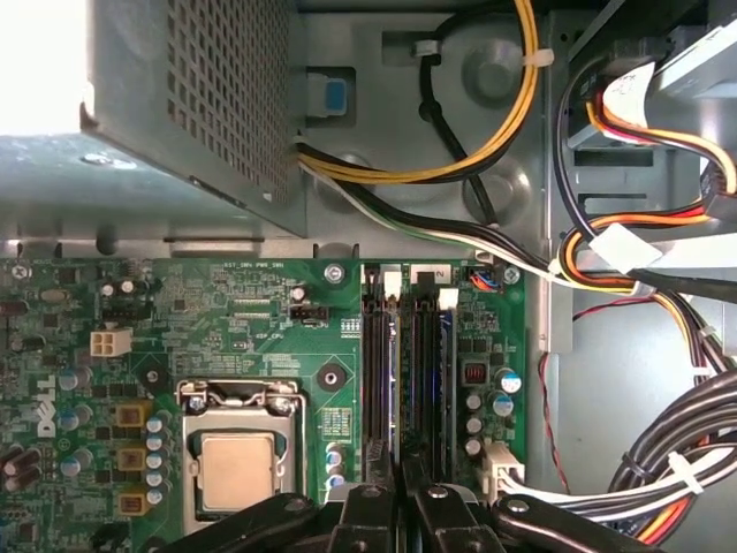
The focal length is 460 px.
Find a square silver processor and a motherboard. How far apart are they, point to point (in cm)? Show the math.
Square silver processor: at (236, 461), depth: about 18.5 cm
Motherboard: at (177, 392), depth: about 18.6 cm
Gap in the image plane: about 3.7 cm
Depth gap = 18.6 - 18.5 = 0.1 cm
Straight-line distance = sqrt(gap in the image plane^2 + depth gap^2) = sqrt(3.7^2 + 0.1^2) = 3.7 cm
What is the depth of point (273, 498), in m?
0.099
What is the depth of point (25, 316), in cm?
19.1
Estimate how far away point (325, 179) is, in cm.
17.8
